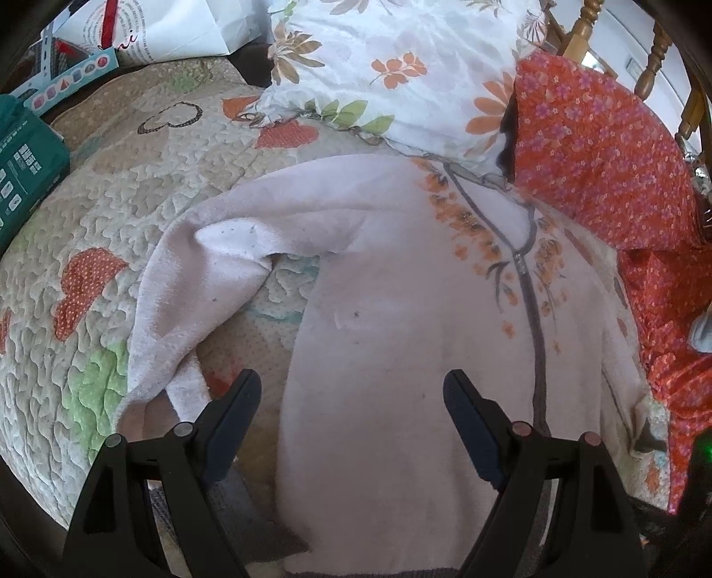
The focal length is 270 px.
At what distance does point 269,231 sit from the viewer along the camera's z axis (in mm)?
177

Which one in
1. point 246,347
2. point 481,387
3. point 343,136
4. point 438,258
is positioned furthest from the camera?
point 343,136

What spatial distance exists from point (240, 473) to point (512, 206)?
1.555 ft

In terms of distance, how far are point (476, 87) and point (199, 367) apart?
46.9 centimetres

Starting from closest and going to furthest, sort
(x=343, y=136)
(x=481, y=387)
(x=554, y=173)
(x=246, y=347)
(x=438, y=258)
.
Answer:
(x=246, y=347)
(x=481, y=387)
(x=438, y=258)
(x=343, y=136)
(x=554, y=173)

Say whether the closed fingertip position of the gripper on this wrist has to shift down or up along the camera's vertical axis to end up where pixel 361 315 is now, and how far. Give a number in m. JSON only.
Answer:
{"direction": "up", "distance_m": 0.022}

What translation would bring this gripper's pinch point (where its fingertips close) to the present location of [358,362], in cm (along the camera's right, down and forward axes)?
(0.5, 1.0, 5.8)

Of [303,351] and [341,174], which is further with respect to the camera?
[341,174]

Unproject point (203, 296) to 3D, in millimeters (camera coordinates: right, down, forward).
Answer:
(-110, -1, 182)

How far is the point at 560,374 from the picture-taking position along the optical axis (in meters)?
0.219

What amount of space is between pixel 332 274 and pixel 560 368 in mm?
256

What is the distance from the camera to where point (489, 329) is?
23.2cm

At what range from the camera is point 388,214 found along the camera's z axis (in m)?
0.285

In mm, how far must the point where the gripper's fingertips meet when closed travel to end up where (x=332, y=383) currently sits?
52

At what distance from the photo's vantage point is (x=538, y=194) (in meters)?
0.470

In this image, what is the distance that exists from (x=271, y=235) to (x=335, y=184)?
0.146 meters

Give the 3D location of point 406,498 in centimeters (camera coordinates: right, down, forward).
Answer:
(3.6, 13.1, 14.2)

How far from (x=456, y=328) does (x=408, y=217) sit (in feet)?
0.449

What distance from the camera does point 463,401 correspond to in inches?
3.50

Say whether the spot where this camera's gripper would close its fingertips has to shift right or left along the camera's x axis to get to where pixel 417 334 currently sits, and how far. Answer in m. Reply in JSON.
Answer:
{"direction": "right", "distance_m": 0.052}

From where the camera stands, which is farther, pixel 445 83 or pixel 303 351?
pixel 445 83

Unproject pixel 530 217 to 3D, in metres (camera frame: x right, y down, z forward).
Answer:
(0.294, -0.133, 0.368)

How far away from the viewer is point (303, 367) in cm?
17.6

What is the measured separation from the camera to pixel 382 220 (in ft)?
0.909

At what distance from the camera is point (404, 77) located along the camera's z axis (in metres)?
0.293

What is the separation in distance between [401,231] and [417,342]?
0.401 ft

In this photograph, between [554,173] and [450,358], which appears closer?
[450,358]
